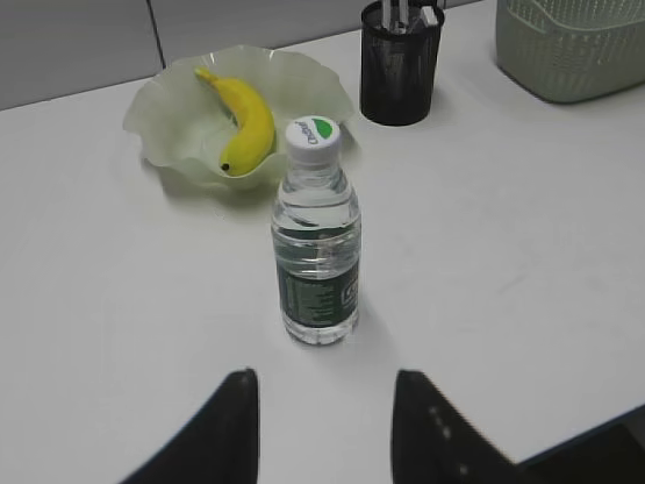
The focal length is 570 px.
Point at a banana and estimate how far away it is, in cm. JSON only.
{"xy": [250, 144], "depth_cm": 51.6}
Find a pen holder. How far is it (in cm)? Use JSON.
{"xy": [398, 57], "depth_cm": 55.4}
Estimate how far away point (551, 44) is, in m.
0.578
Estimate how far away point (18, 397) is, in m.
0.402
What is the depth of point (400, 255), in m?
0.481
